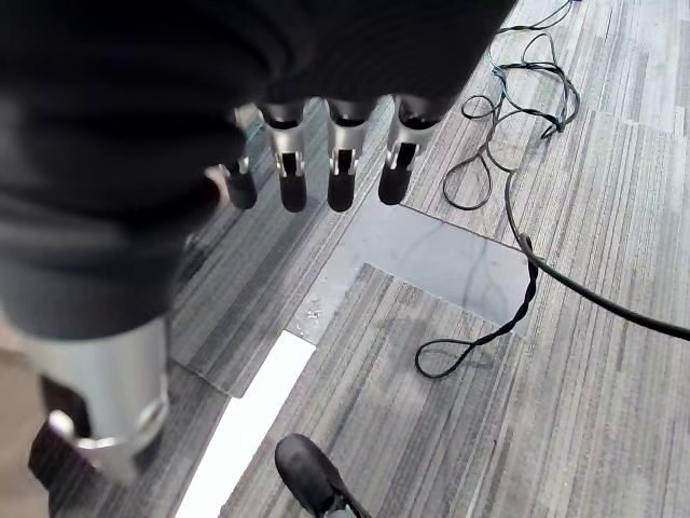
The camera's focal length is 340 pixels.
Input: How far away does point (392,190) sit from the point where this was shot, in m?
Output: Roughly 0.163 metres.
Input: What's the straight distance from point (512,48) over to point (395,492), in m?
Output: Roughly 1.108 metres.
Input: Please identify which of point (665,250) and point (644,376) is nearest the camera.
Output: Point (644,376).
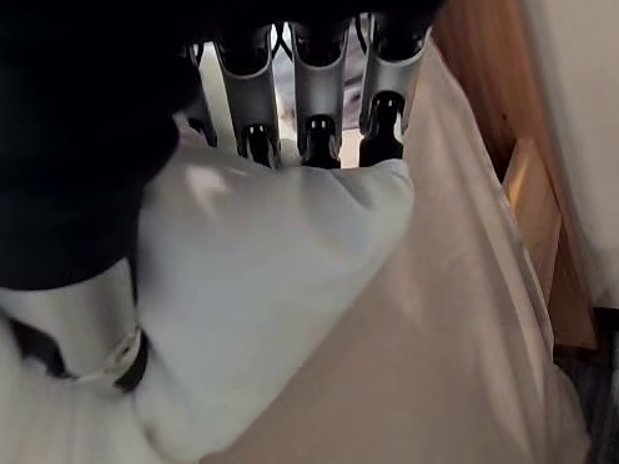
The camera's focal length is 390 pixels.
Input: How far away does point (216,247) sit from the point where this was shot, in m?
Output: Roughly 0.081 metres.
Input: What's the straight distance from point (196,309) over to point (179,193), in m?
Output: Roughly 0.025 metres.
Input: Please identify which of point (315,114) and point (94,327) is nearest the camera.
Output: Point (94,327).
